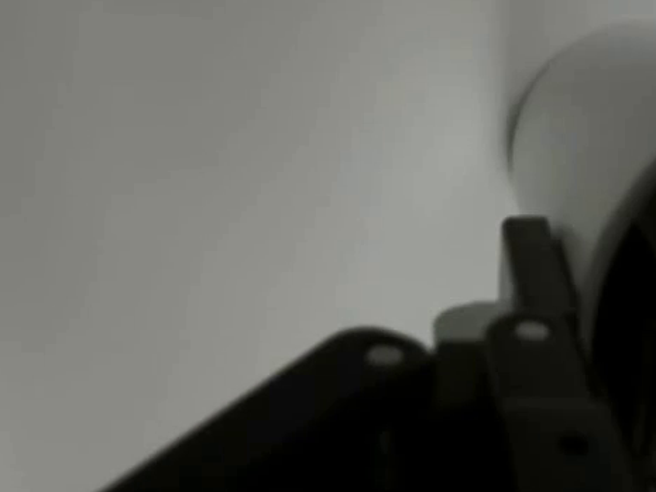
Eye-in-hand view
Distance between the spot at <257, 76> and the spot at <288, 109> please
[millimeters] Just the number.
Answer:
11
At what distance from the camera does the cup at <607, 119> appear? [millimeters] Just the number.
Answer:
171
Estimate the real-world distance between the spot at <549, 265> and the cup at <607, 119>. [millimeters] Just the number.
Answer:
37
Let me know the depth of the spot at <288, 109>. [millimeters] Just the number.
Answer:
258
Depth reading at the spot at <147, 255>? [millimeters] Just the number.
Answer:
274
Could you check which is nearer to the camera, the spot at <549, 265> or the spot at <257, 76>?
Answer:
spot at <549, 265>
